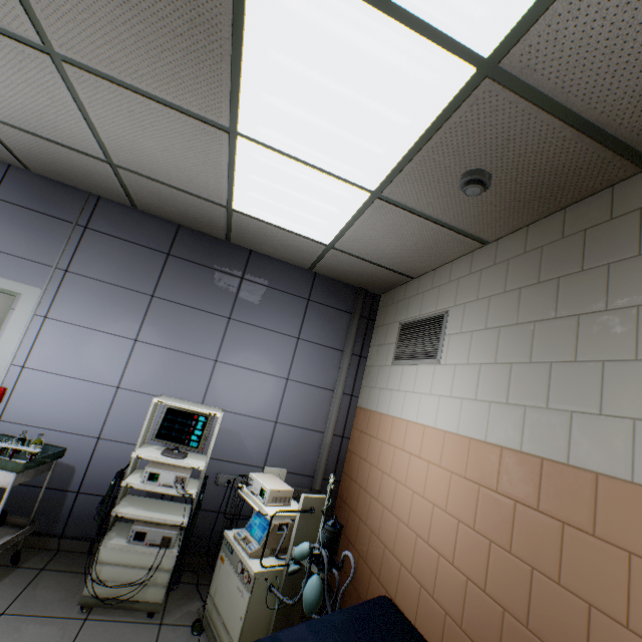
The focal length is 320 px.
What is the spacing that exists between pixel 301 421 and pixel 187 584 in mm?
1730

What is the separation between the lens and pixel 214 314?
3.54 m

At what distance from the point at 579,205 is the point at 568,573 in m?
1.87

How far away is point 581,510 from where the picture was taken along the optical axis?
140cm

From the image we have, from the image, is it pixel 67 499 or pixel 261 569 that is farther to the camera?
pixel 67 499

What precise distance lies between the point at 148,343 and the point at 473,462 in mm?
3102

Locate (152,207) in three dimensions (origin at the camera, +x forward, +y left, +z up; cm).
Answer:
(332, 174, 118)

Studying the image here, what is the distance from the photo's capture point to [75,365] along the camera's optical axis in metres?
3.10

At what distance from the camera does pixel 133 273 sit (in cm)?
337

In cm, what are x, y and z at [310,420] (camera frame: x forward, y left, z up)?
(369, 12, -115)

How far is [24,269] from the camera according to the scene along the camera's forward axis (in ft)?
10.2

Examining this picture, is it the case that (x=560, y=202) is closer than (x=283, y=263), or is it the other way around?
(x=560, y=202)

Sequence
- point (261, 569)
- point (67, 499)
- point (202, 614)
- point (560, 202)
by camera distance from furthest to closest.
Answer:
point (67, 499) → point (202, 614) → point (261, 569) → point (560, 202)

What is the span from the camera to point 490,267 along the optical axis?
7.89 feet

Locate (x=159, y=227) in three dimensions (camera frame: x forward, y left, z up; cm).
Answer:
(351, 176, 102)

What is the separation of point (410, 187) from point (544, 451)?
1.69 metres

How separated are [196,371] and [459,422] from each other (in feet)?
8.47

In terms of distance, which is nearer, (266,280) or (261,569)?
(261,569)

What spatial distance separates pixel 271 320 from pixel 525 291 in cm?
252

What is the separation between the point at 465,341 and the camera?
241 centimetres

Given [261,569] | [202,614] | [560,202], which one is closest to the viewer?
[560,202]

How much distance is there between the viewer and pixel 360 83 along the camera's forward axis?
1491 millimetres

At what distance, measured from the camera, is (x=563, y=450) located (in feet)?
5.07
